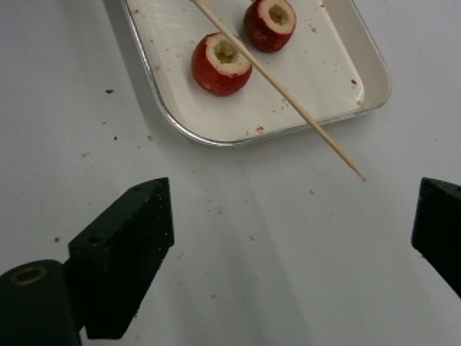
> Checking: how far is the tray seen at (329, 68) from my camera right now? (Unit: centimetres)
20.8 centimetres
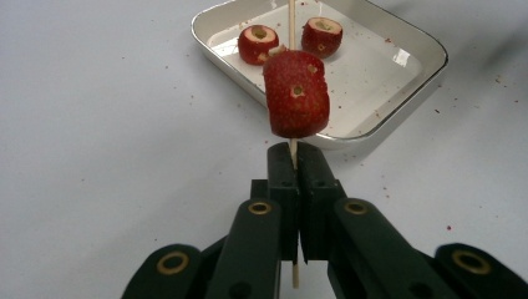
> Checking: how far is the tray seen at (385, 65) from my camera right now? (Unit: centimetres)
20.9 centimetres
